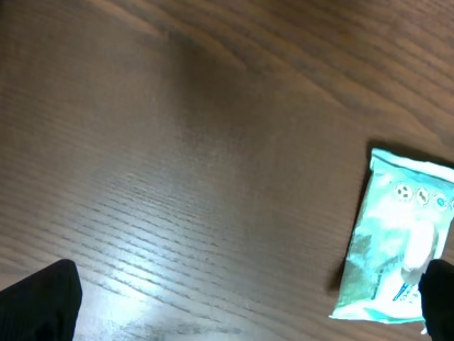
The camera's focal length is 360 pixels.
The longest visible dimension of the pale green packet at <413, 191> is 0.117 meters.
